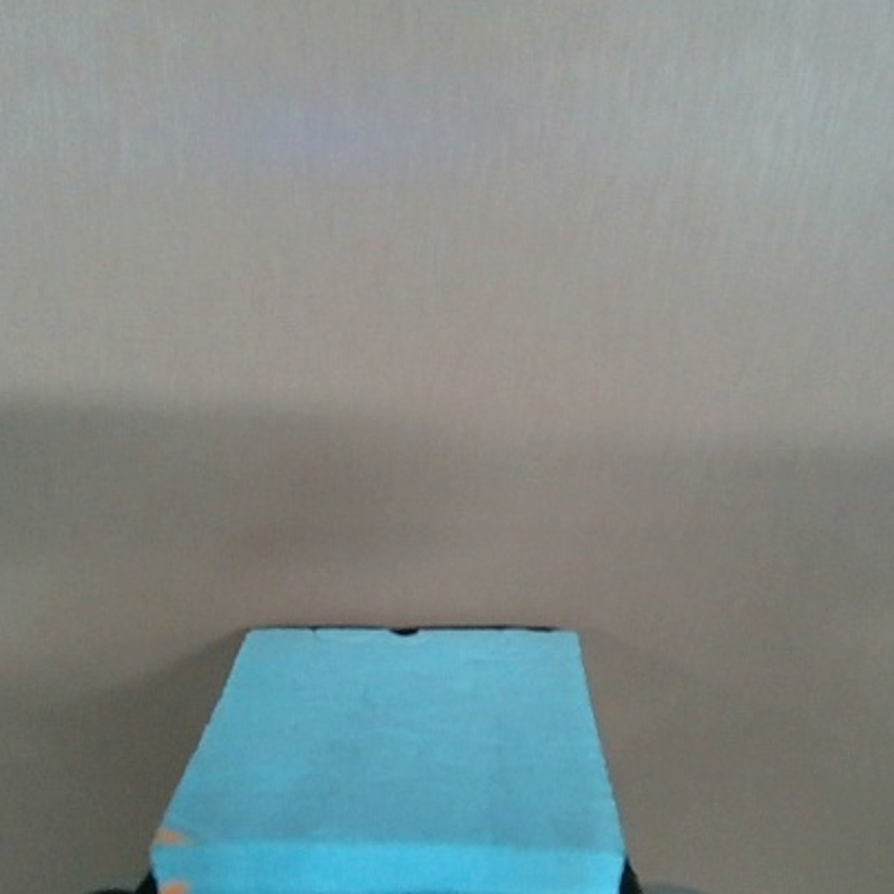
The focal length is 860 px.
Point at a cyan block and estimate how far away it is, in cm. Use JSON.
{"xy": [392, 853], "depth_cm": 10.8}
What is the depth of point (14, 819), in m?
0.172
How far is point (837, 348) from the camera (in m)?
0.149
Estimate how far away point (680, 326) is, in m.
0.147
